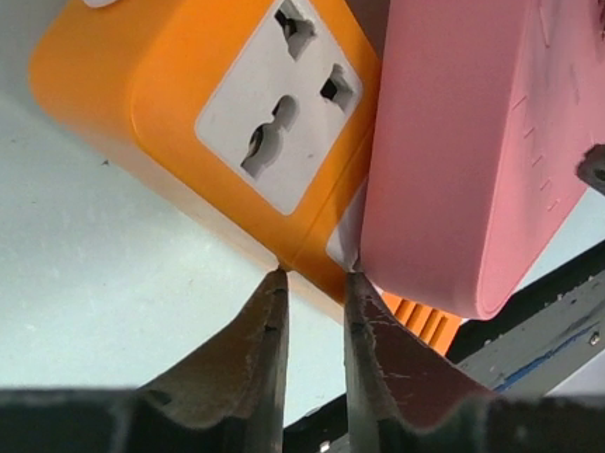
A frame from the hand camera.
> Sideways distance, fingertips to the orange socket block at column 135, row 59?
2.6 cm to the left.
